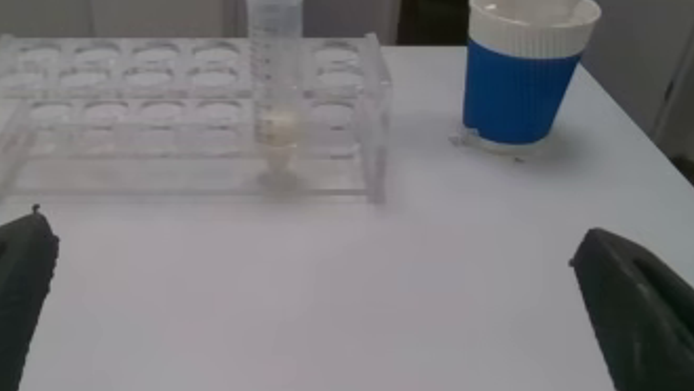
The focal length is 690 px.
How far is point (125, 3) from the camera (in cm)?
125.8
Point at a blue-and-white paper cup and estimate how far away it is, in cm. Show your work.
Pixel: (531, 22)
Opposite edges: (468, 64), (573, 70)
Span in the image = √((573 - 468)² + (70 - 64)²) = 105 px
True span ≈ 6.3 cm
Depth = focal length · true span / span in the image = 690 · 6.3 / 105 = 41.4 cm
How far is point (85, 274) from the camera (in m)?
0.361
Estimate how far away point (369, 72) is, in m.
0.398
